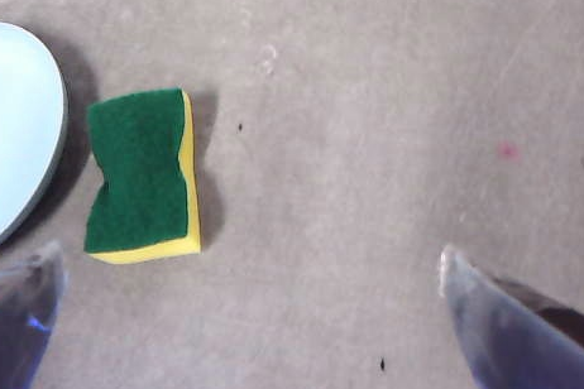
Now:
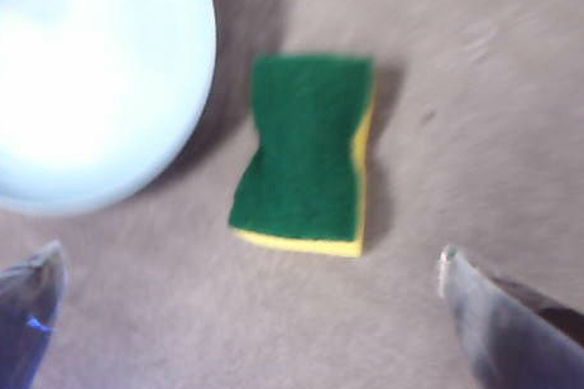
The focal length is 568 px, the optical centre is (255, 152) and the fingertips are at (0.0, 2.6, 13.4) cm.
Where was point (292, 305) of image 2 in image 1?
[154, 307]
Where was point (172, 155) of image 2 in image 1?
[37, 201]
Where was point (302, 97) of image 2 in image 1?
[131, 129]
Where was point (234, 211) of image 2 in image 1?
[88, 238]
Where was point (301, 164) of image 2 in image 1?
[137, 184]
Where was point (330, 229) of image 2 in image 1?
[165, 231]
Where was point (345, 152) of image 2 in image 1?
[171, 165]
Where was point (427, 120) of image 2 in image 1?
[239, 130]
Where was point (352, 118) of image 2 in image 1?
[173, 136]
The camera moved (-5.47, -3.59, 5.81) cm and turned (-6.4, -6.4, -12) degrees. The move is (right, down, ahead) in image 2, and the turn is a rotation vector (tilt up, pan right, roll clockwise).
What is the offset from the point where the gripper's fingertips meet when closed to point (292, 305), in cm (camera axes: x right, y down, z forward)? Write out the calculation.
Match in image 1: (154, 307)
Lens distortion: small
Without the rotation = (154, 307) rotated by (6.4, 6.4, 12) degrees = (197, 222)
Disparity in x = 197 - 292 = -95 px
Pixels from centre = 197 - 255 = -58 px
Depth = (focal length * move right - pixels from centre * move ahead) / disparity = (568 * (-5.47) - (-58) * 5.81) / (-95) = (-3106.96 - (-336.98)) / (-95) = -2769.98 / (-95) = 29.2 cm
Right of the camera = (x - centre x) * depth / focal length = (292 - 255) * 29.2 / 568 = 1.9 cm
Down from the camera = (y - centre y) * depth / focal length = (305 - 152) * 29.2 / 568 = 7.9 cm
From the fingertips = (right, down, depth) - fingertips = (1.9, 7.9, 29.2) - (0.0, 2.6, 13.4) = (1.9, 5.3, 15.8) cm
Between the fingers? no
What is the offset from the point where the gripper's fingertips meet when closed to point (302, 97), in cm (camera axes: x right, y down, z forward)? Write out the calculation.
Match in image 1: (131, 129)
Lens distortion: small
Without the rotation = (131, 129) rotated by (6.4, 6.4, 12) degrees = (209, 48)
Disparity in x = 209 - 302 = -93 px
Pixels from centre = 209 - 255 = -46 px
Depth = (focal length * move right - pixels from centre * move ahead) / disparity = (568 * (-5.47) - (-46) * 5.81) / (-93) = (-3106.96 - (-267.26)) / (-93) = -2839.7 / (-93) = 30.5 cm
Right of the camera = (x - centre x) * depth / focal length = (302 - 255) * 30.5 / 568 = 2.5 cm
Down from the camera = (y - centre y) * depth / focal length = (97 - 152) * 30.5 / 568 = -3.0 cm
From the fingertips = (right, down, depth) - fingertips = (2.5, -3.0, 30.5) - (0.0, 2.6, 13.4) = (2.5, -5.6, 17.1) cm
Between the fingers? no
